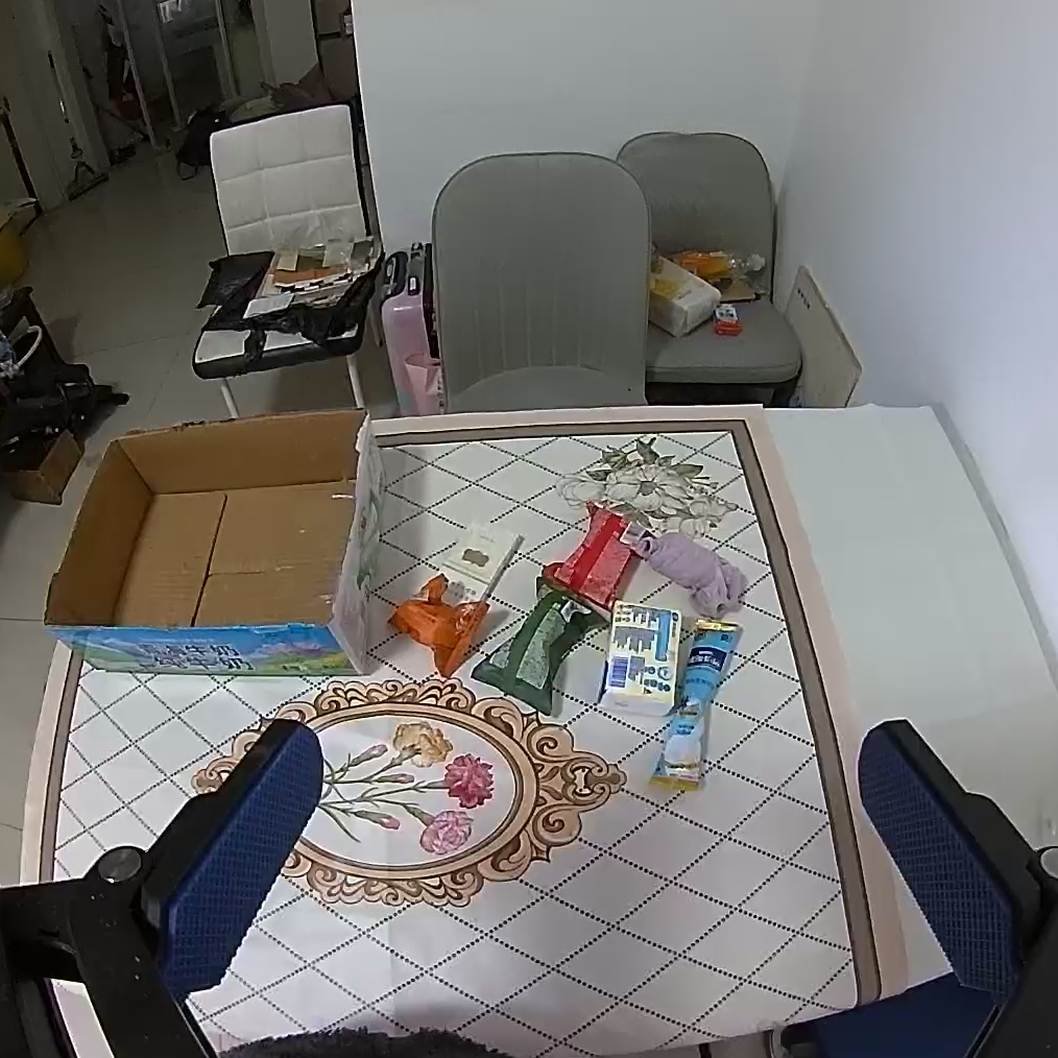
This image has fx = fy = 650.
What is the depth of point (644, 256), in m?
1.049
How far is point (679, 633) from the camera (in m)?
0.608
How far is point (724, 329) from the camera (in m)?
1.311
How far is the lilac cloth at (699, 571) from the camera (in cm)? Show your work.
True size ≈ 10.1 cm
Edges: (658, 535), (734, 603)
Size in pixels = √((734 − 658)² + (603 − 535)²) = 102 px
Distance from the camera = focal length × true size ÷ size in pixels = 650 × 10.1 ÷ 102 = 64.4 cm
